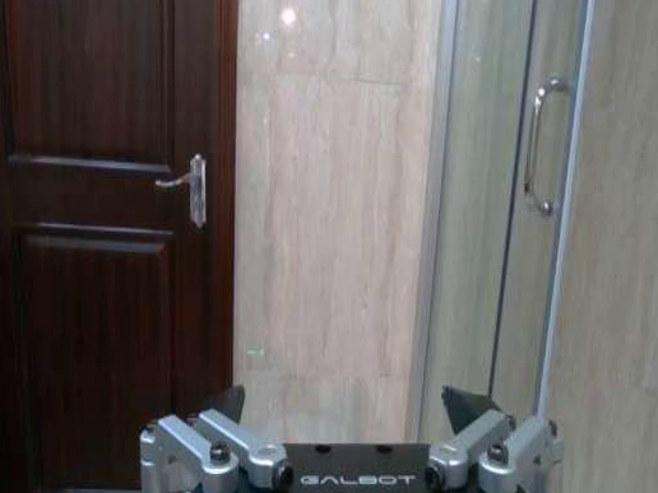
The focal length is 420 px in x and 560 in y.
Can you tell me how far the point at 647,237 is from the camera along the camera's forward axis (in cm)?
118.3

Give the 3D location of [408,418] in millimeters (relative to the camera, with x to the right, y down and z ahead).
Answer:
(235, 381, 1207)

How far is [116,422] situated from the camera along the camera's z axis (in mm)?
1266

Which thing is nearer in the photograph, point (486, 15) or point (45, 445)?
point (486, 15)

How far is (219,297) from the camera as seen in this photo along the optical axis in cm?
110.6

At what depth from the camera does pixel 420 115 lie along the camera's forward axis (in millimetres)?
1106

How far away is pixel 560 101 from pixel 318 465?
68.5 centimetres

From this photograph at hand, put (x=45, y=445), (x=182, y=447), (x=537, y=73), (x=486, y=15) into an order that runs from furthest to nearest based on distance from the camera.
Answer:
1. (x=45, y=445)
2. (x=486, y=15)
3. (x=537, y=73)
4. (x=182, y=447)

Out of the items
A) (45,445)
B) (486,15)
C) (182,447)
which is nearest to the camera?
(182,447)

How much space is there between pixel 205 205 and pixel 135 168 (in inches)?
8.24

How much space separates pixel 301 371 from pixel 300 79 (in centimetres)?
60.3

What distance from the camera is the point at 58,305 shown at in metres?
1.194

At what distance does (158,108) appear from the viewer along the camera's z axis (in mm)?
1143

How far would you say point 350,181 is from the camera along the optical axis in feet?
3.666

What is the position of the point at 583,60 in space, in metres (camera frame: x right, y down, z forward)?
(0.385, -0.211, 0.631)

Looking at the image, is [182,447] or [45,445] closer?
[182,447]

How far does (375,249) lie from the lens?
45.26 inches

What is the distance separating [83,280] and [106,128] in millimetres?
341

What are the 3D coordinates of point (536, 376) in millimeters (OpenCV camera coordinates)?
(350, 165, 694)

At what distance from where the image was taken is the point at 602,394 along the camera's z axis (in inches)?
49.01

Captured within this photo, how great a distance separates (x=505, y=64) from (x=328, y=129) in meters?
0.448

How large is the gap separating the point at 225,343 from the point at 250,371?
4.04 inches

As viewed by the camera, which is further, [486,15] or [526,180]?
[486,15]
